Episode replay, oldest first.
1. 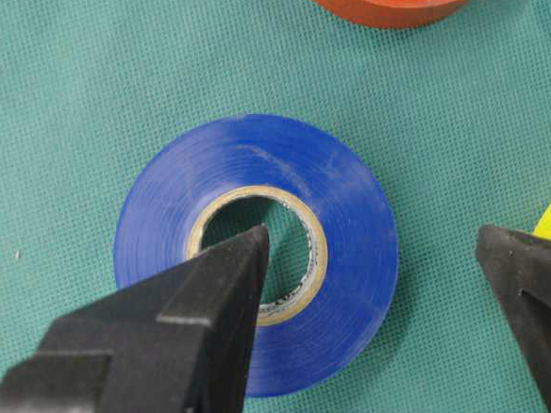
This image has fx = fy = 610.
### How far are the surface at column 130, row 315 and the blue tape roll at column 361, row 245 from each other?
0.085 m.

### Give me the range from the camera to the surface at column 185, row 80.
0.178 m.

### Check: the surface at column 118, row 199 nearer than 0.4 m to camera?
Yes.

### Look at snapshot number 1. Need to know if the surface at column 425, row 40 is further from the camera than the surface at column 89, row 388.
Yes.

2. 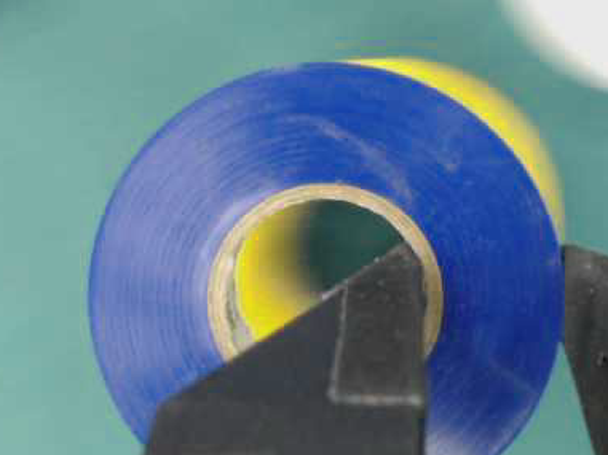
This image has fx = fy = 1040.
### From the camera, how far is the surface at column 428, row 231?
0.153 m.

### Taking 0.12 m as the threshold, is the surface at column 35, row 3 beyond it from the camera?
Yes.

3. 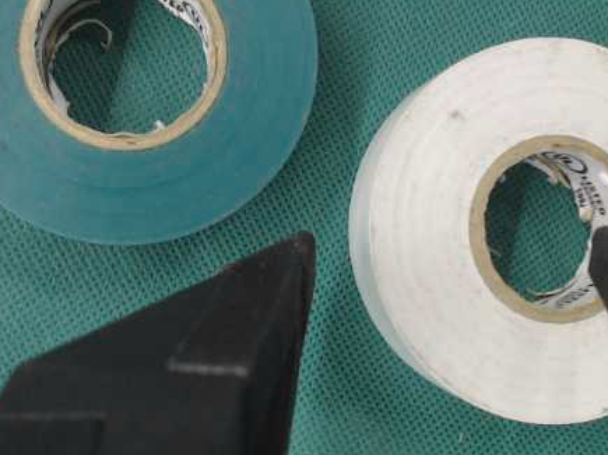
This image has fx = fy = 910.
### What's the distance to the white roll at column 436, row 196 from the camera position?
0.172 m.

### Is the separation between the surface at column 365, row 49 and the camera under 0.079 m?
No.

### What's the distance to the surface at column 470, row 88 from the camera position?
0.174 m.

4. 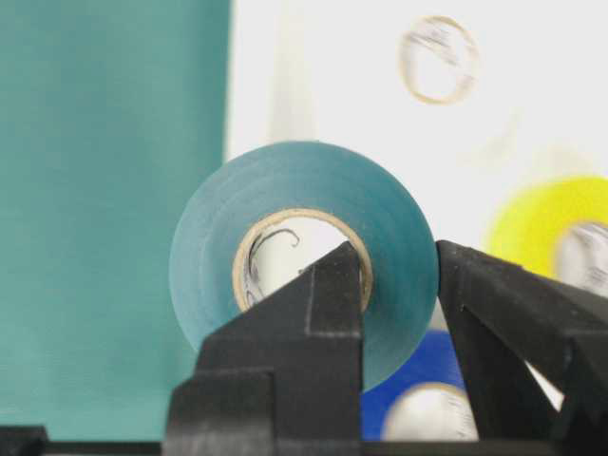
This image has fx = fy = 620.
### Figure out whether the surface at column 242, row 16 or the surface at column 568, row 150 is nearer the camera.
The surface at column 242, row 16.

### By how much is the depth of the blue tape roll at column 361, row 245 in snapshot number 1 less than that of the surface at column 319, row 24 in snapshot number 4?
0.085 m.

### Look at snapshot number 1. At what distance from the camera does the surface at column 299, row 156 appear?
0.161 m.

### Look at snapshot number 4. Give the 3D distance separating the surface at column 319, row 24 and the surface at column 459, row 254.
0.137 m.

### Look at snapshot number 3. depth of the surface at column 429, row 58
0.193 m.

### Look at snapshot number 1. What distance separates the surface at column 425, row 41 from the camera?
0.182 m.

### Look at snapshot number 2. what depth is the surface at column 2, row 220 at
0.226 m.

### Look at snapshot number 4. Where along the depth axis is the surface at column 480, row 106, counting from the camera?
0.266 m.

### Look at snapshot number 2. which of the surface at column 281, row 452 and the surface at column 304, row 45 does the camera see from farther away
The surface at column 304, row 45.

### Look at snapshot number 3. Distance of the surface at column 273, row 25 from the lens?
0.170 m.

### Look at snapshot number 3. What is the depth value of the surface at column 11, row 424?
0.078 m.

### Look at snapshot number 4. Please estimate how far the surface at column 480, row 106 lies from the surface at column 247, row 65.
0.102 m.

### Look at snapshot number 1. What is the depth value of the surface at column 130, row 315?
0.088 m.

